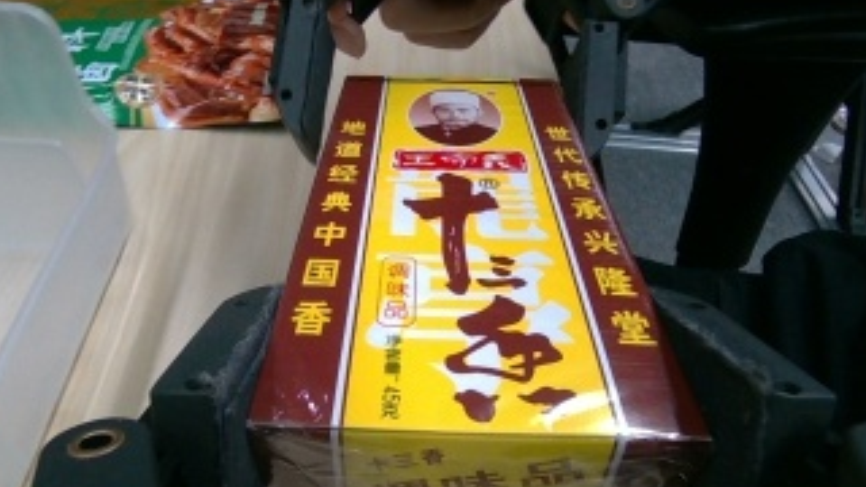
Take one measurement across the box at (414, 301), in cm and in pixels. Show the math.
True span ≈ 5.6 cm
Edges: (282, 298), (653, 307)
Apparent span = √((653 - 282)² + (307 - 298)²) = 371 px
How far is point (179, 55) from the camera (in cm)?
35.0
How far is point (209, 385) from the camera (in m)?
0.067
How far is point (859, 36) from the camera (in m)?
0.347
